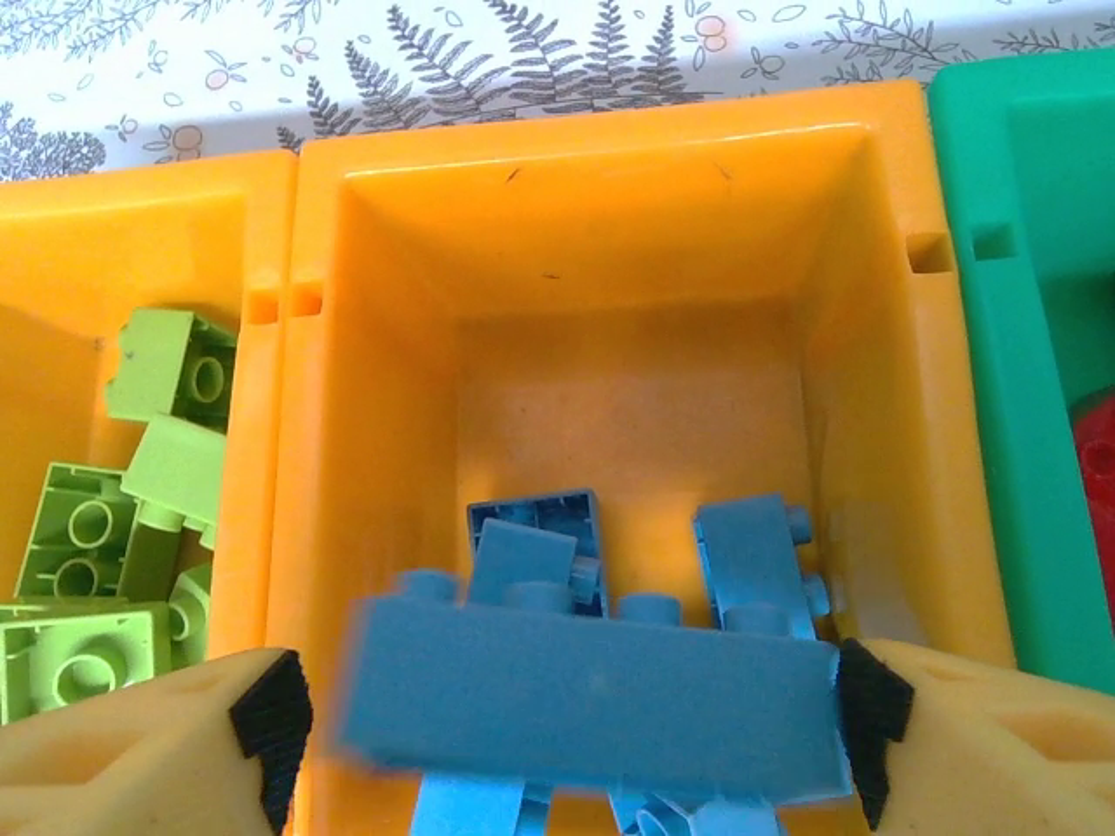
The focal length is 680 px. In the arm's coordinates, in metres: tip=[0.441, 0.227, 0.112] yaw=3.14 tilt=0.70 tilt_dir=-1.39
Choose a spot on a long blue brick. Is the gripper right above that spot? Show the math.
Long blue brick: at (593, 688)
Where the gripper would land: (572, 675)
Error right in the image ≈ 0.003 m
Error up in the image ≈ -0.002 m
Image right, in the arm's axes = (cos(yaw), sin(yaw)) = (cos(3.14), sin(3.14)) = (-1.000, 0.002)
Image up, in the arm's axes = (-sin(yaw), cos(yaw)) = (-0.002, -1.000)
Move = error right × image right + error up × image up = 0.003 × (-1.000, 0.002) + (-0.002) × (-0.002, -1.000) = (-0.003, 0.002) m
New position = tip + move = (0.441, 0.227) + (-0.003, 0.002) = (0.438, 0.229) m
Length of the move = √((-0.003)² + 0.002²) = 0.004 m
Lined up (within 0.02 m)? 0.004 < 0.02, so yes
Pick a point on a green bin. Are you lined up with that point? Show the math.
Green bin: at (1028, 262)
Where the gripper would land: (572, 675)
Error right in the image ≈ 0.075 m
Error up in the image ≈ 0.062 m
Image right, in the arm's axes = (cos(yaw), sin(yaw)) = (cos(3.14), sin(3.14)) = (-1.000, 0.002)
Image up, in the arm's axes = (-sin(yaw), cos(yaw)) = (-0.002, -1.000)
Move = error right × image right + error up × image up = 0.075 × (-1.000, 0.002) + 0.062 × (-0.002, -1.000) = (-0.075, -0.062) m
New position = tip + move = (0.441, 0.227) + (-0.075, -0.062) = (0.366, 0.165) m
Length of the move = √((-0.075)² + (-0.062)²) = 0.097 m
Lined up (within 0.02 m)? 0.097 ≥ 0.02, so no
